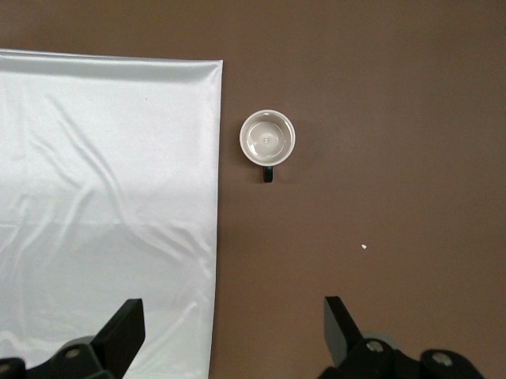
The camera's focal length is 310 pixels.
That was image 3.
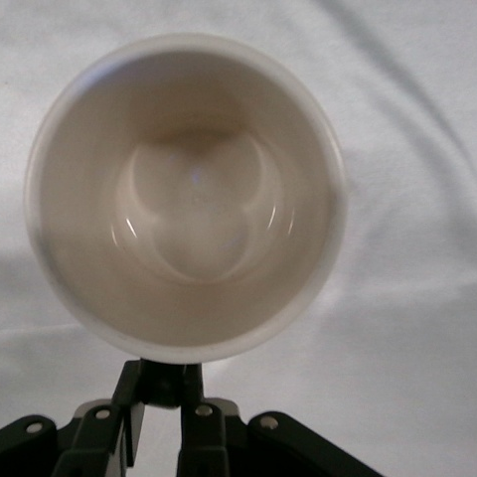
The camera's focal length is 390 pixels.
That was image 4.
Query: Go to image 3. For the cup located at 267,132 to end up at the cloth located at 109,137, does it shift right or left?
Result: left
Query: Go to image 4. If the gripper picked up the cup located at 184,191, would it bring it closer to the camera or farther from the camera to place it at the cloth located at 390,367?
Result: farther
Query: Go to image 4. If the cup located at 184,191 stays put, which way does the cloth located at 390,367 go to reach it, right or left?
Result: left
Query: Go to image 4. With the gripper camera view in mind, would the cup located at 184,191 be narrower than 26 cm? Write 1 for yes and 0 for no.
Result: 1
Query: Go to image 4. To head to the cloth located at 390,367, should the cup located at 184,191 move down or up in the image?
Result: down
